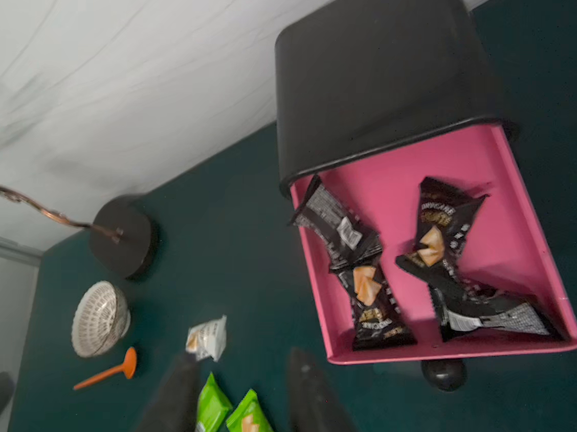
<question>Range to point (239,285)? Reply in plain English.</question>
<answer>Maybe 52.6 cm.</answer>
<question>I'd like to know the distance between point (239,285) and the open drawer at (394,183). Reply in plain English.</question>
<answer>Around 28.4 cm, point to point.</answer>
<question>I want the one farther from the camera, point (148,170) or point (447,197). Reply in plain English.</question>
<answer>Point (148,170) is farther.</answer>
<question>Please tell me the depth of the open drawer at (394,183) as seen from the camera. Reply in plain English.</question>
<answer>It's about 33.7 cm away.</answer>
